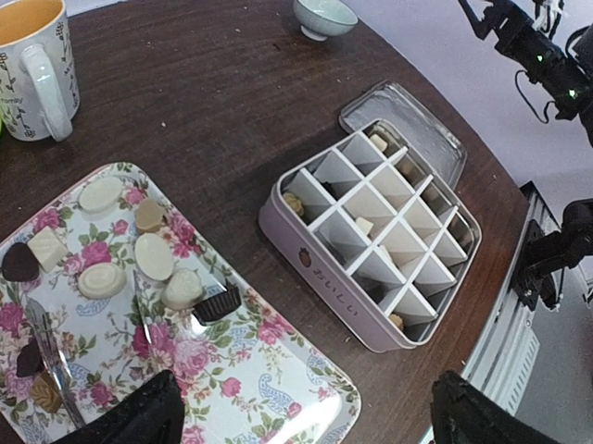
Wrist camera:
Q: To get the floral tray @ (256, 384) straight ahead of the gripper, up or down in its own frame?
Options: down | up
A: down
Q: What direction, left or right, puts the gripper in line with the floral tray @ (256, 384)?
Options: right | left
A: left
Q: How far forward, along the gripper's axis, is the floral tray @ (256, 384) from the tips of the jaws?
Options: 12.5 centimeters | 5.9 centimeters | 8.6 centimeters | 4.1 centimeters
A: 8.6 centimeters
